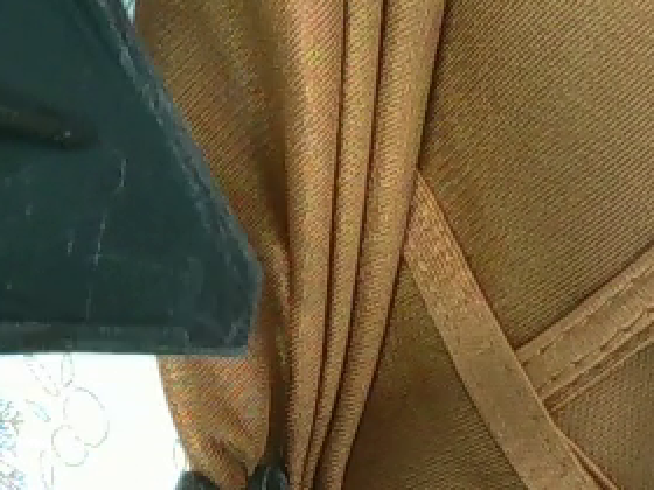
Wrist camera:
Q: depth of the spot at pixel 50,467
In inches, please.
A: 6.7 inches, roughly.
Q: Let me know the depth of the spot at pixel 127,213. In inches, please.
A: Estimated at 4.0 inches.
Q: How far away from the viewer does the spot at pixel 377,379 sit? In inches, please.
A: Maybe 5.6 inches.
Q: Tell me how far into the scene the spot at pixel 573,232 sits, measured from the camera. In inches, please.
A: The depth is 5.2 inches.
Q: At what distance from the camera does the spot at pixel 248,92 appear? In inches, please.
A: 5.3 inches.
